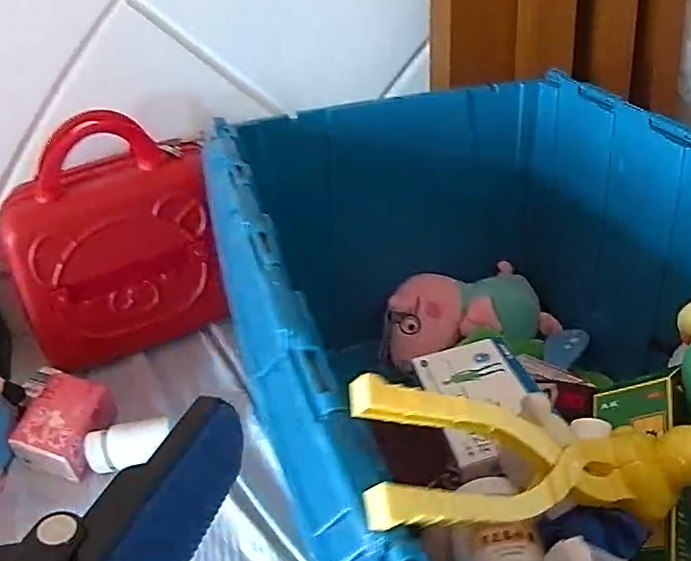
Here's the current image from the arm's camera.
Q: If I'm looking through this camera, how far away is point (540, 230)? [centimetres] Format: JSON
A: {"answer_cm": 69.2}
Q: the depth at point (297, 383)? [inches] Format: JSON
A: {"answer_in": 9.8}
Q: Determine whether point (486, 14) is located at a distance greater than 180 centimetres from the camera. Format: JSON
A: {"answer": false}
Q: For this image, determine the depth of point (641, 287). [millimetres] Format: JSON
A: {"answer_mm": 536}
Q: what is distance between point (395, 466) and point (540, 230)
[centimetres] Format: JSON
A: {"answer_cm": 46.7}
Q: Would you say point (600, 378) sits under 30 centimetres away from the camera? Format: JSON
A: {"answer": false}
